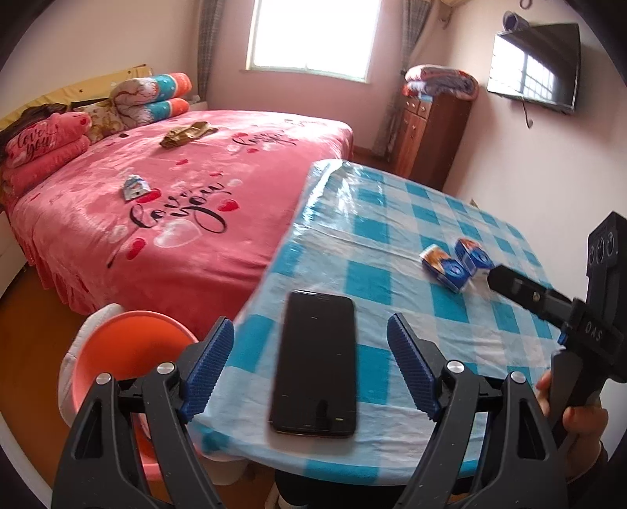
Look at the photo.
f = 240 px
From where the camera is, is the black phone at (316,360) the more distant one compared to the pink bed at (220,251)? No
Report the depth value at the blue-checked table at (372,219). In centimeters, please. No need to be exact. Estimated at 37 cm.
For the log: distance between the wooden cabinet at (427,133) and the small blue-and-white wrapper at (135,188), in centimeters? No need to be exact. Roughly 171 cm.
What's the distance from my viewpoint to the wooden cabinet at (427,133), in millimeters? Depth: 1388 mm.
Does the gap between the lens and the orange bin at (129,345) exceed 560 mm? No
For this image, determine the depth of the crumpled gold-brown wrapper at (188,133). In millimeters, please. Depth: 939 mm.
